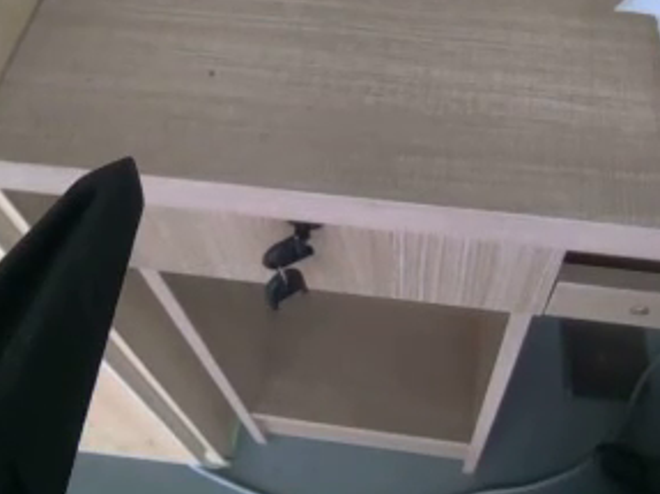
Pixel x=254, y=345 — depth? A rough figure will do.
Pixel x=254, y=345 sits about 34 inches away.

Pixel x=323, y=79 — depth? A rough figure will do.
Pixel x=323, y=79 sits about 15 inches away.

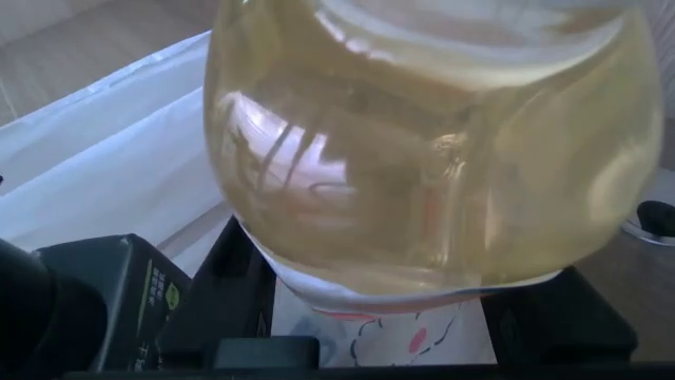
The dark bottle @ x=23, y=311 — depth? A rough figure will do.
The dark bottle @ x=23, y=311 sits about 3 inches away.

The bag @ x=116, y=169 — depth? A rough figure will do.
The bag @ x=116, y=169 sits about 7 inches away.

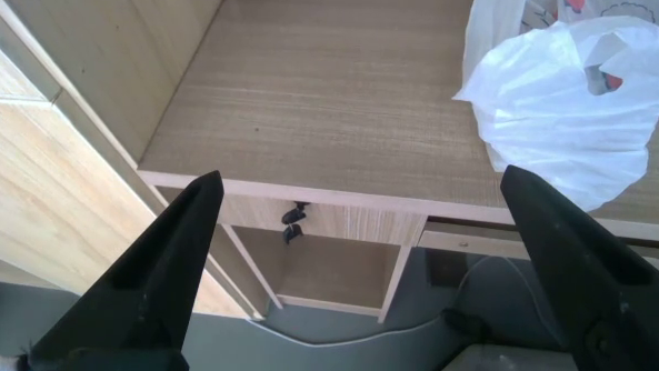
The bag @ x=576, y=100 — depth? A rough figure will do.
The bag @ x=576, y=100 sits about 11 inches away.

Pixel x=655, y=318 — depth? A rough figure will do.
Pixel x=655, y=318 sits about 3 inches away.

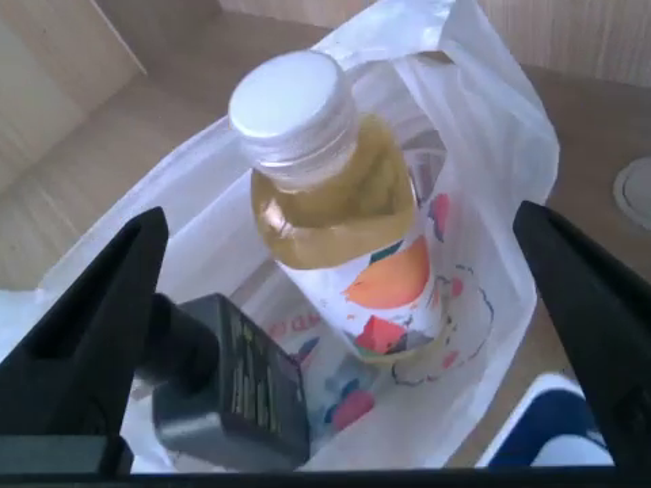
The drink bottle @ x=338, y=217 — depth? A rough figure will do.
The drink bottle @ x=338, y=217 sits about 6 inches away.

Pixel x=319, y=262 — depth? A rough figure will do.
Pixel x=319, y=262 sits about 7 inches away.

